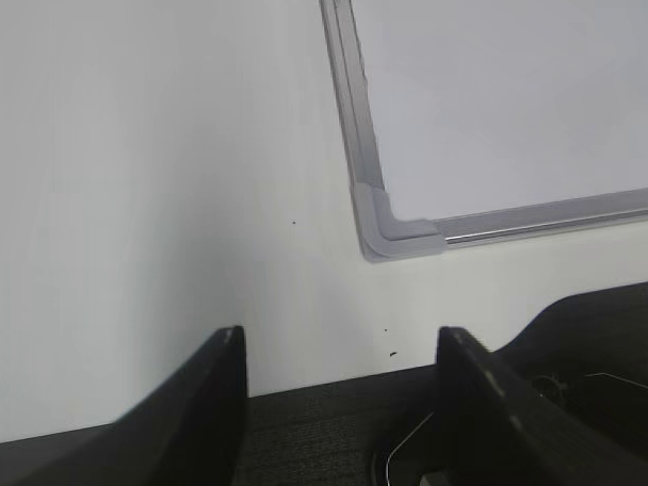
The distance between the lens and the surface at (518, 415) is 0.082 m.
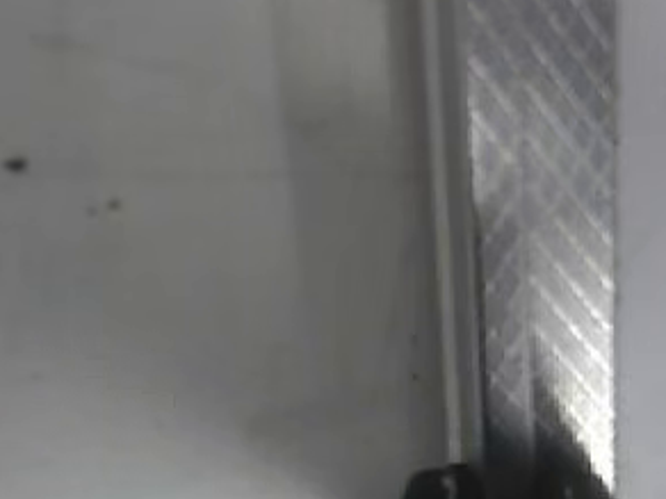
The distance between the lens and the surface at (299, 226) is 0.115 m.
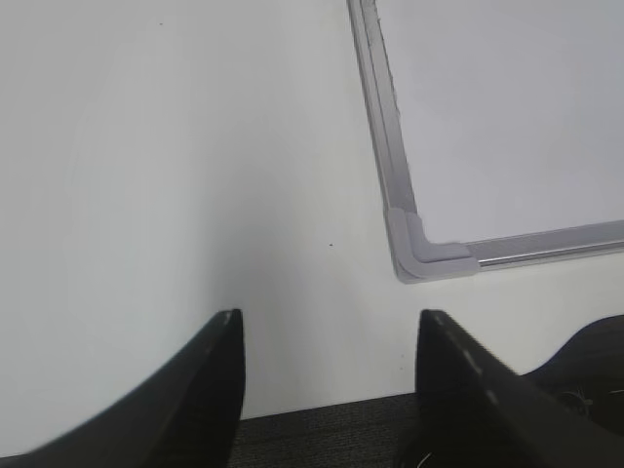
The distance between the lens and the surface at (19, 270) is 0.344 m.
